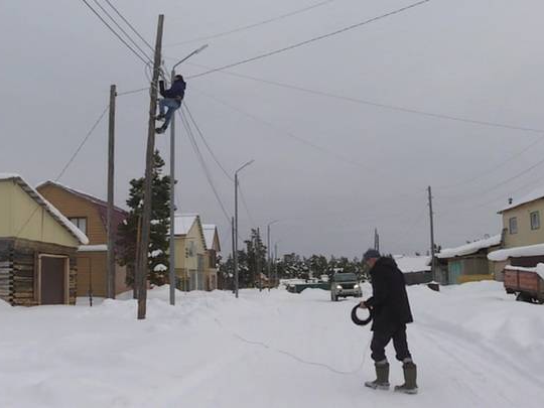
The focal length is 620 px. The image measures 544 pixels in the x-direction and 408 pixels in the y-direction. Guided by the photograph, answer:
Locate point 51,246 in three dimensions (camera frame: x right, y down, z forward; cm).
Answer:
(-927, 178, 2584)

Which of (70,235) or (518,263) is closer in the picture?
(70,235)

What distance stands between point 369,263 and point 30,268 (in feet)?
62.2

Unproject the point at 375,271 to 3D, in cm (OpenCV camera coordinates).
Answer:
(135, 88, 825)

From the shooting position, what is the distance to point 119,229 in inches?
1402

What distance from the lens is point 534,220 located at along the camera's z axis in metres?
44.9

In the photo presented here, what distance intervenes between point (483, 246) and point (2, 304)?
4289 centimetres

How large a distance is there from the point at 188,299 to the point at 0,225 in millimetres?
9692

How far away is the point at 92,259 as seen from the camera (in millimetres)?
40735

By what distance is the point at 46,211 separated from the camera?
24953 mm

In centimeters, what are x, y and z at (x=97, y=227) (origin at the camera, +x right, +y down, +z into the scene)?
(-1165, 154, 4106)

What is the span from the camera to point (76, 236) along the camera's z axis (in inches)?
1085

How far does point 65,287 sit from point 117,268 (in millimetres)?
13498

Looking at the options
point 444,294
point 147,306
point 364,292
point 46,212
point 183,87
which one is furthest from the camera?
point 364,292

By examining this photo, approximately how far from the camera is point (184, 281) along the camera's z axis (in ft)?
179

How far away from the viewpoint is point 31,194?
23786 millimetres

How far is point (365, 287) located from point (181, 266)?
21.7 metres

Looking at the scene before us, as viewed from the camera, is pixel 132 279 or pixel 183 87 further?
pixel 132 279

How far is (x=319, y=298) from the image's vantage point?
4896 centimetres

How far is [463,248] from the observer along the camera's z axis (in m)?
58.7

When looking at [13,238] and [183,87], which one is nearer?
[183,87]

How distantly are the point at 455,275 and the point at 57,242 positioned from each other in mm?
45265

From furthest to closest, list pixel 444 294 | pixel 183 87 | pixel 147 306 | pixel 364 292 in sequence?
pixel 364 292 → pixel 444 294 → pixel 147 306 → pixel 183 87
